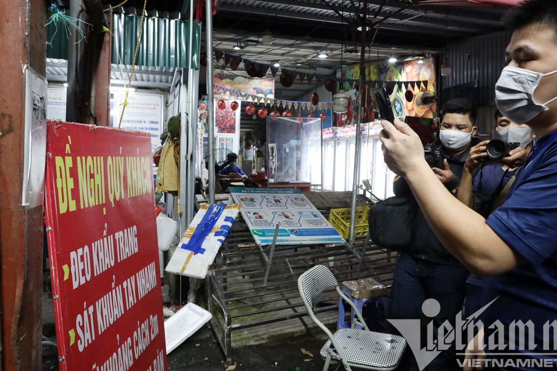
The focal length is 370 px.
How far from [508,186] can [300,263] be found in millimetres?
4089

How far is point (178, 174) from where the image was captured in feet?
19.3

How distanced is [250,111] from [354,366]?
1027 centimetres

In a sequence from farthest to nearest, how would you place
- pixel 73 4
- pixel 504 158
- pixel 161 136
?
1. pixel 161 136
2. pixel 73 4
3. pixel 504 158

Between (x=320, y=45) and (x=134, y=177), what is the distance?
8853 mm

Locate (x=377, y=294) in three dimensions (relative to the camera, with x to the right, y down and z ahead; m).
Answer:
(0.95, 1.04, 3.54)

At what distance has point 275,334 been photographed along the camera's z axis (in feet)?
13.2

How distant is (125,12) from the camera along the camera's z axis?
542 cm

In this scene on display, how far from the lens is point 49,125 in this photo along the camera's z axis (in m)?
1.54

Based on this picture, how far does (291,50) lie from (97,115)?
7895 millimetres

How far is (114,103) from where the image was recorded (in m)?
8.28

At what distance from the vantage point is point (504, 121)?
119 inches

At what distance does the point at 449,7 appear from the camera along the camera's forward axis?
23.7ft

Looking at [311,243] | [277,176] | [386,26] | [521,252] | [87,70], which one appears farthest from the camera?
[277,176]

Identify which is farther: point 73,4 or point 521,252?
point 73,4

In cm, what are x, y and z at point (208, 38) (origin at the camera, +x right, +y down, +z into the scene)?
(-81, -171, 430)

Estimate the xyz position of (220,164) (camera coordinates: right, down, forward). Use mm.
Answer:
(-1746, -619, 11158)

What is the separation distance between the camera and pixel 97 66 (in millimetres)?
3759

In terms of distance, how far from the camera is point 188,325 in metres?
3.95

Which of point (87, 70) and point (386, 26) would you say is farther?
point (386, 26)

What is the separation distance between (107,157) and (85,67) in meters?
2.14

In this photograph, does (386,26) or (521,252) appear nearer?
(521,252)

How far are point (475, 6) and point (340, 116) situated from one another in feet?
34.1
